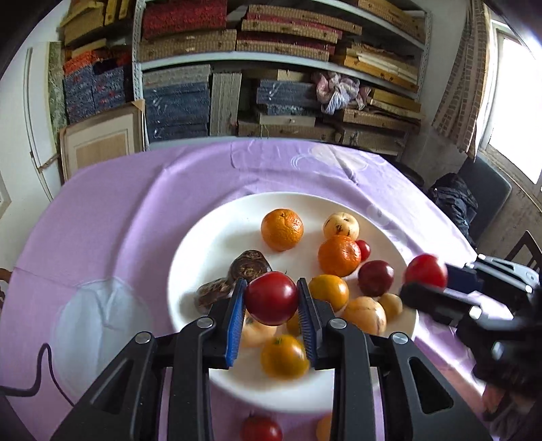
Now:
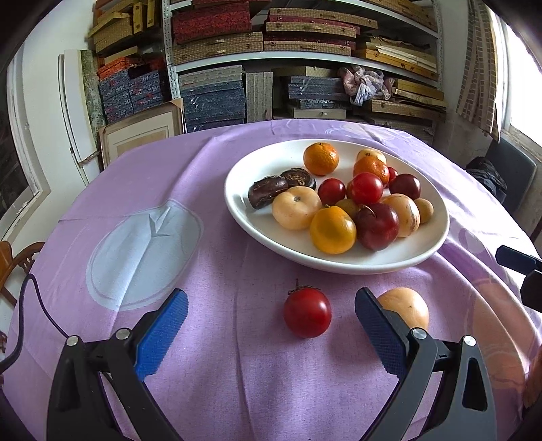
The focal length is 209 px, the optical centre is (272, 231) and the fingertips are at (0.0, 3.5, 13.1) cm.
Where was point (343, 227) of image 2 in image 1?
[294, 365]
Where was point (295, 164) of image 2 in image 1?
[252, 230]
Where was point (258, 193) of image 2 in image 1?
[203, 305]
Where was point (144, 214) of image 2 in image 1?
[91, 291]
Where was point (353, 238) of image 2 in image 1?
[306, 368]
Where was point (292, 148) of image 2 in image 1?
[250, 207]
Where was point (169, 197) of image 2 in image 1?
[114, 271]
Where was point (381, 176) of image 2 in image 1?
[352, 264]
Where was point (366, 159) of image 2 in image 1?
[335, 241]
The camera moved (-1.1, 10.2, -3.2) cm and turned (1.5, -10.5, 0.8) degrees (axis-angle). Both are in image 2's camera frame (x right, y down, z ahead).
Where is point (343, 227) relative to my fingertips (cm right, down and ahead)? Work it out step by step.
Same point in image 1: (294, 365)
Lens distortion: too large to triangulate
Depth by eye ~ 15.2 cm
Right of the camera ~ 5.4 cm
Down from the camera ~ -0.3 cm
Offset = (right, down, depth) - fingertips = (5.4, -0.3, 15.2) - (0.0, 3.5, 13.1) = (5.4, -3.8, 2.1) cm
Between the fingers? no
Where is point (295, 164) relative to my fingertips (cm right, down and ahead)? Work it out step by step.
Same point in image 1: (252, 230)
Lens distortion: small
Corrected for the turn = (252, 230) rotated by (-1.5, 10.5, -0.8) degrees = (290, 235)
Disparity in y = 235 - 164 = 71 px
Pixels from centre = 235 - 231 = 4 px
Depth = (focal length * move down - pixels from centre * move ahead) / disparity = (209 * 10.2 - 4 * (-3.2)) / 71 = (2131.8 - (-12.8)) / 71 = 2144.6 / 71 = 30.2 cm
Right of the camera ~ 3.5 cm
Down from the camera ~ -10.1 cm
Offset = (right, down, depth) - fingertips = (3.5, -10.1, 30.2) - (0.0, 3.5, 13.1) = (3.5, -13.6, 17.1) cm
Between the fingers? no
